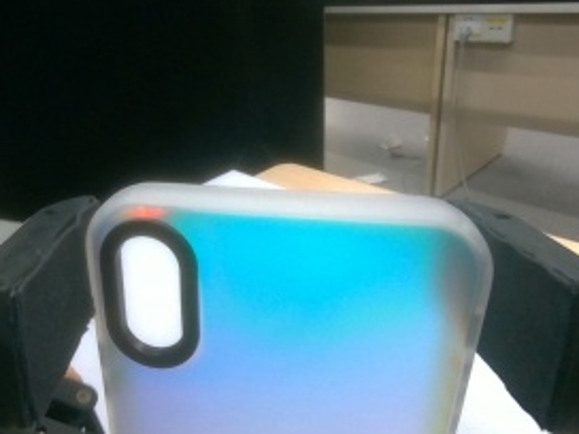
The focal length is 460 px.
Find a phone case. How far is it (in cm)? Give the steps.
Position in the image: (290, 324)
Endpoints: (96, 314), (482, 314)
Apparent size = 482 - 96 = 386 px
Physical size ~ 6.4 cm
Depth = focal length * physical size / apparent size = 460 * 6.4 / 386 = 7.6 cm
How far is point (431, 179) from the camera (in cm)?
175.1
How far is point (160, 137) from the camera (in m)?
1.353
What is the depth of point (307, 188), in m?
0.569
